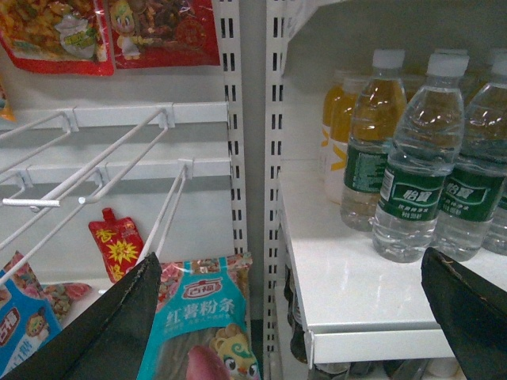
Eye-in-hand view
### My fingers need to get to the colourful packet at [157, 33]. Left or right, up or down, forward or back, by how much each? Use a full sentence.
In the end effector's own frame, reaching the colourful packet at [157, 33] takes a move of 143 millimeters to the left, 43 millimeters up and 394 millimeters forward.

